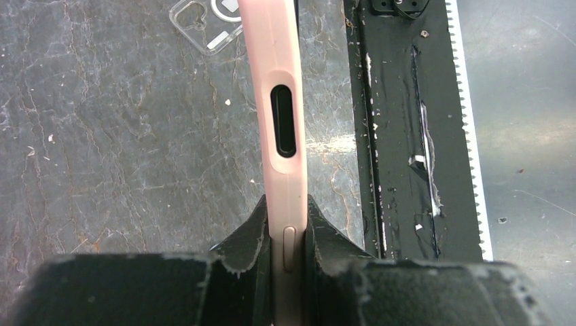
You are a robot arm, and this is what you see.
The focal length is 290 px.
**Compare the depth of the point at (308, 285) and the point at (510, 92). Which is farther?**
the point at (510, 92)

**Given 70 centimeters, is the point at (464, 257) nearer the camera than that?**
yes

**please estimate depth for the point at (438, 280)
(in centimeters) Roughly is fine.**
3 centimeters

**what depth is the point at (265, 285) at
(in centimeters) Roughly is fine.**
7 centimeters

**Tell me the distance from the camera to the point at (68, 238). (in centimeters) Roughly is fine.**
32 centimeters

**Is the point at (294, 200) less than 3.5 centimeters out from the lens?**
no

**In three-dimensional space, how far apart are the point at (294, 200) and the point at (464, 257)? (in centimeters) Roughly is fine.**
33 centimeters

